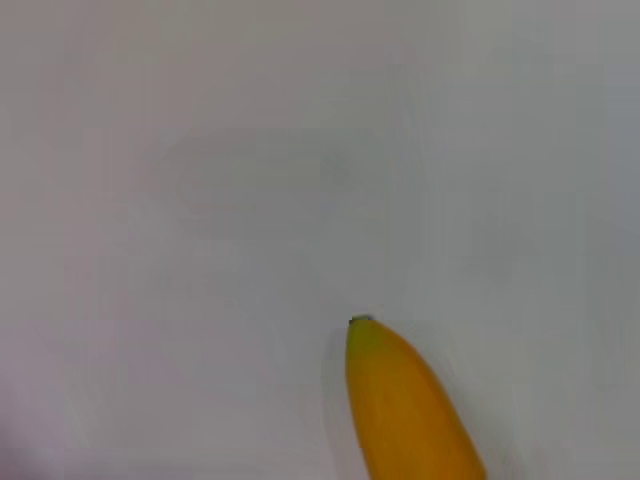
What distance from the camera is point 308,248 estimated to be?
10.66 inches

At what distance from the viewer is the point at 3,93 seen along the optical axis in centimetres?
34.4

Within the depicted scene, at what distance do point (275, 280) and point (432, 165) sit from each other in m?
0.09

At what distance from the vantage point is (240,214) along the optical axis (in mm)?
284

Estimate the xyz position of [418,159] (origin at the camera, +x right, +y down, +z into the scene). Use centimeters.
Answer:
(4.4, -4.0, 29.3)

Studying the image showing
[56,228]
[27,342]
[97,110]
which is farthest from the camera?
[97,110]

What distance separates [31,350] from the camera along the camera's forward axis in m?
0.26

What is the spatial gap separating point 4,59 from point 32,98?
0.143 ft

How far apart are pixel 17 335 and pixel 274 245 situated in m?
0.12

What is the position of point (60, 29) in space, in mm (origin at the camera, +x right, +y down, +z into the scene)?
(-162, -129, 372)

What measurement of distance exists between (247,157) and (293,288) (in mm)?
79

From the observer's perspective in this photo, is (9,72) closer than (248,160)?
No

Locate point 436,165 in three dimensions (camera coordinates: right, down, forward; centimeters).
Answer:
(5.3, -3.6, 29.0)

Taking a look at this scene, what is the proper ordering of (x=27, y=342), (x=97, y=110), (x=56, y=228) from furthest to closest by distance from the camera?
(x=97, y=110) → (x=56, y=228) → (x=27, y=342)

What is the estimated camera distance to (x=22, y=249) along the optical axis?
0.28m

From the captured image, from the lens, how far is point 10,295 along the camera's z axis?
27.0cm

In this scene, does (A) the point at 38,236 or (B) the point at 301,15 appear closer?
(A) the point at 38,236

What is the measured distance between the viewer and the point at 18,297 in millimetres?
269

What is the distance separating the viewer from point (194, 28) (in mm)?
364

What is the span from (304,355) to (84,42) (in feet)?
0.80

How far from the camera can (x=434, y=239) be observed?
0.881 feet

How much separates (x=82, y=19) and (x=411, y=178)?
23.5cm
